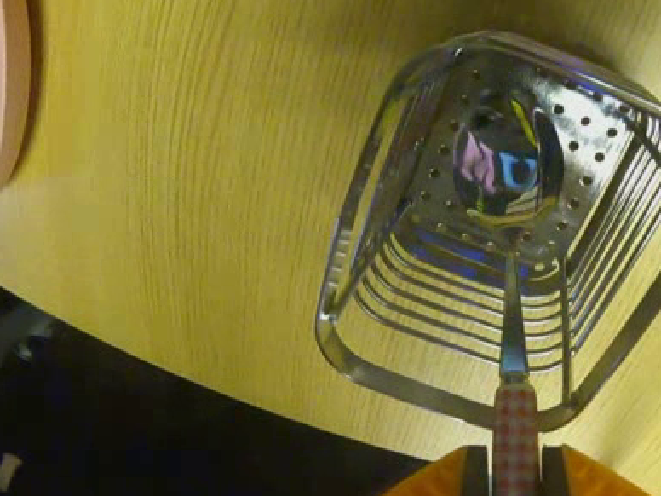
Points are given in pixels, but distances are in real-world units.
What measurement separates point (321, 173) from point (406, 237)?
0.161ft

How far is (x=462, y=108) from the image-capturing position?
190 millimetres

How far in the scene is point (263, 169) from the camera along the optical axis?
0.25 metres

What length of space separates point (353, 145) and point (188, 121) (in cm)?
8.8

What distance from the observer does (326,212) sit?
248 mm

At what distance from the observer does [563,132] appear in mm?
180

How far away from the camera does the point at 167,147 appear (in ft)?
0.89

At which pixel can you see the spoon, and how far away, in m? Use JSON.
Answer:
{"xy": [517, 493], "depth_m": 0.114}

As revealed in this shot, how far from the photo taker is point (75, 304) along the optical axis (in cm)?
37.6

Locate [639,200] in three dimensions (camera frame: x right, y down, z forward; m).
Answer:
(0.114, -0.021, 0.184)

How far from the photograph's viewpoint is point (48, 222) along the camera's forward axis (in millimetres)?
344

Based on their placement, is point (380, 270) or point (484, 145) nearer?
point (484, 145)

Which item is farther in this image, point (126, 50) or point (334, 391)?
point (334, 391)

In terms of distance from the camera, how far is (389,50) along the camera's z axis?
0.20 meters

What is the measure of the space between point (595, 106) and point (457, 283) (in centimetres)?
10.3

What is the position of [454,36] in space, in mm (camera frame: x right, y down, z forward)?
(41, -89, 188)

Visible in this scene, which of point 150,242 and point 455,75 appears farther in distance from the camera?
point 150,242

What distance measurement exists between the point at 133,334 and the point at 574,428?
0.928 feet

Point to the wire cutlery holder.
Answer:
(373, 183)
